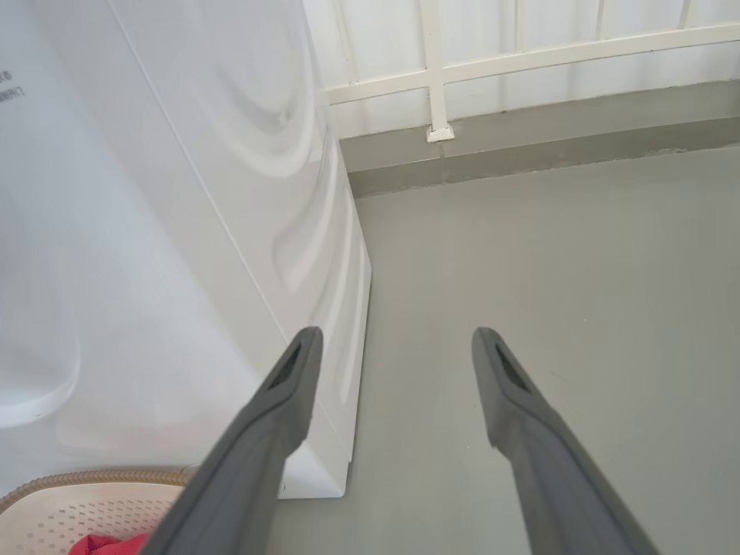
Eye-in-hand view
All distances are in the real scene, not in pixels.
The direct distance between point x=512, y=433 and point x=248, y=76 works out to 0.34m.
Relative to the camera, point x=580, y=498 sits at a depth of 0.06m.
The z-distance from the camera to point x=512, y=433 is 0.08m.
